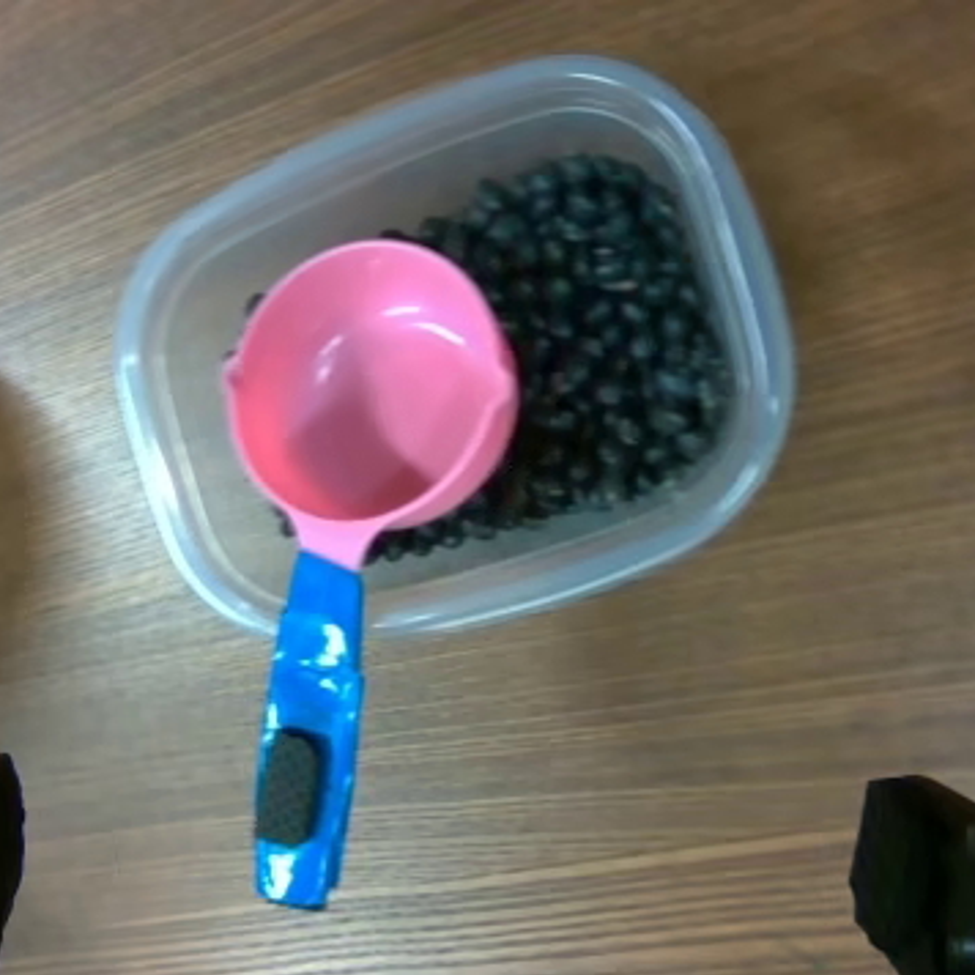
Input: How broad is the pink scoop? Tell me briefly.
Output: The real-world width of the pink scoop is close to 7.5 cm.
